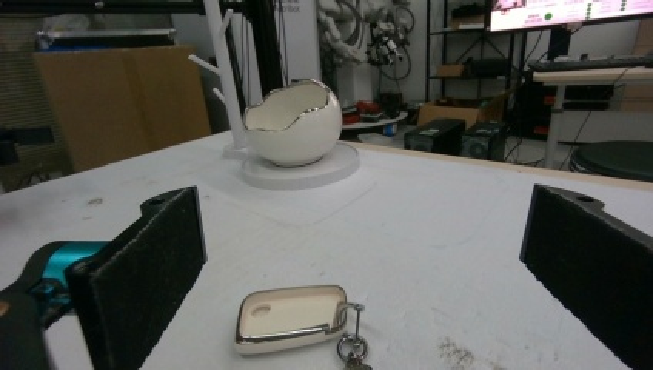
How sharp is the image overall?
Fairly soft and slightly grainy

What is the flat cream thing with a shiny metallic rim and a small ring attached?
A key fob, probably in a case

I'd like the distance from the camera to the cream car key fob near (290, 318). Use centimeters.
About 20.6 cm.

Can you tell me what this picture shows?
A gripper's two black jaws are open over a white table holding a cream key fob and a jagged-rimmed white bowl on a round stand, with a cluttered workshop or lab behind.

Can the hand, opened 6.9 cm, get around the white eggshell-shaped bowl near (294, 122)?
No.

